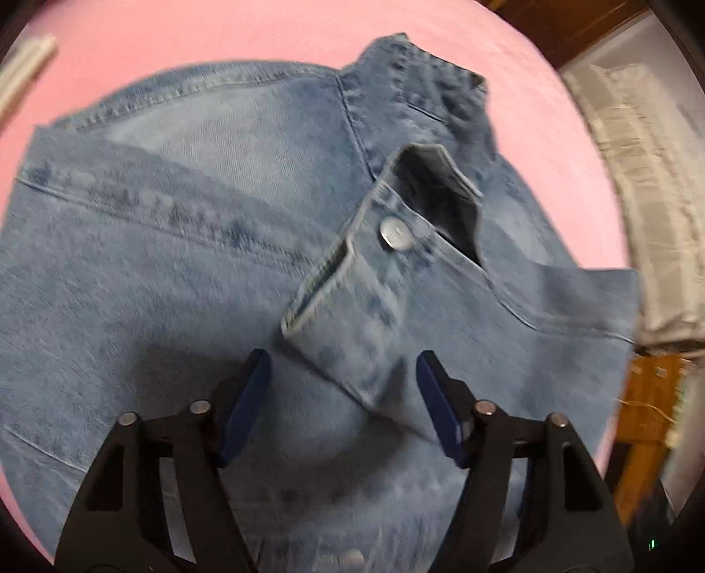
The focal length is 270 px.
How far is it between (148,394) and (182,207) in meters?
0.094

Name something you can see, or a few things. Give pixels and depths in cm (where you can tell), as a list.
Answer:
- metal button (395,234)
- blue denim jacket (176,273): 11.2 cm
- cuff (353,304): 12.8 cm

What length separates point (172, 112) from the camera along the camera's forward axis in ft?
0.414

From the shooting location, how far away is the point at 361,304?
5.14 inches

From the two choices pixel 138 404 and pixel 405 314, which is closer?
pixel 138 404

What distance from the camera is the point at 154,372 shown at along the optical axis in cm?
10.0

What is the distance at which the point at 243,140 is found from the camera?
14.1 centimetres

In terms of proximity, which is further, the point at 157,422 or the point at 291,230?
the point at 291,230

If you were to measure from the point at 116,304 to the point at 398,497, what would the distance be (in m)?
0.188

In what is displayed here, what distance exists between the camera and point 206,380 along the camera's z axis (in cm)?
10.8

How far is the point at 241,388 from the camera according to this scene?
0.079 meters

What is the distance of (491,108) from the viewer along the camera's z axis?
0.277m

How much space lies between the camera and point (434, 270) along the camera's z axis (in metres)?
0.154

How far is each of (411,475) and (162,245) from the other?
0.616 feet

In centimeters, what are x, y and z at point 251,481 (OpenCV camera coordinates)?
(-4.6, 9.6, 10.2)

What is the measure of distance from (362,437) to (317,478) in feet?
0.110

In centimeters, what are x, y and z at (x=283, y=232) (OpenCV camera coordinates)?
(-3.1, -2.8, 13.2)
